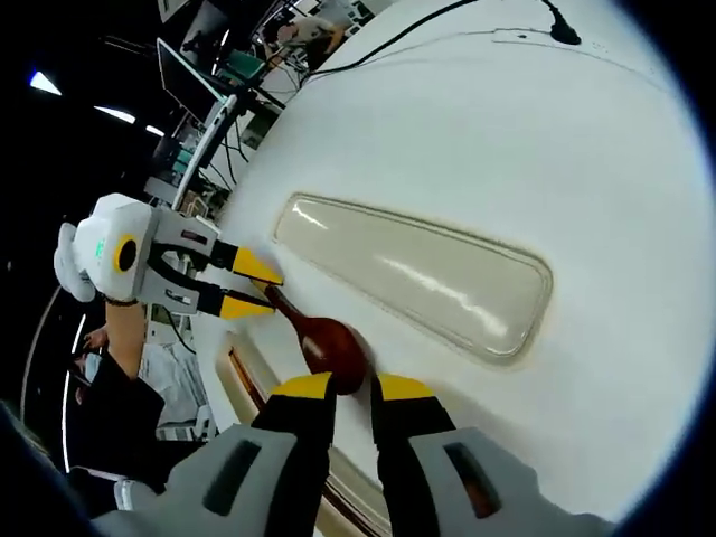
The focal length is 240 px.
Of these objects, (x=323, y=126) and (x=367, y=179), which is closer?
(x=367, y=179)

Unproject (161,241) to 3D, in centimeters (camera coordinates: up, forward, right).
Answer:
(2.3, 14.7, -16.1)

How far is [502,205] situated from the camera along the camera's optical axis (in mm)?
104

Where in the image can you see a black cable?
[421,21]

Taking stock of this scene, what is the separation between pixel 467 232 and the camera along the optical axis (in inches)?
4.50

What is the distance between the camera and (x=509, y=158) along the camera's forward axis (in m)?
0.106

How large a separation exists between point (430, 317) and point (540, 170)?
105mm

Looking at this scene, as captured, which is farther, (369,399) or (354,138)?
(354,138)

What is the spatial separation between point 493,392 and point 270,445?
93 millimetres

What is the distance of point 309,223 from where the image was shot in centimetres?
20.7

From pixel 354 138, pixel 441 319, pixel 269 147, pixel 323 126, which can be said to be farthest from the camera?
pixel 269 147

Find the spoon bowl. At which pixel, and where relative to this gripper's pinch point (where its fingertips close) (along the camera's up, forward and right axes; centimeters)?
(333,341), offset (1.4, 0.1, -2.3)

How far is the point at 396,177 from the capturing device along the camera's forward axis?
0.157 metres

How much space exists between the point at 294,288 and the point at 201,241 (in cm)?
9.0

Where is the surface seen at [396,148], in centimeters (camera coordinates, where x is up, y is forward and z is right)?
(9.5, 16.6, 3.3)

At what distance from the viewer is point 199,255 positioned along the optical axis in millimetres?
168

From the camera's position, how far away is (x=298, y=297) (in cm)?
18.7

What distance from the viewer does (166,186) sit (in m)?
3.459

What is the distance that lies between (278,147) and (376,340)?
0.359 metres
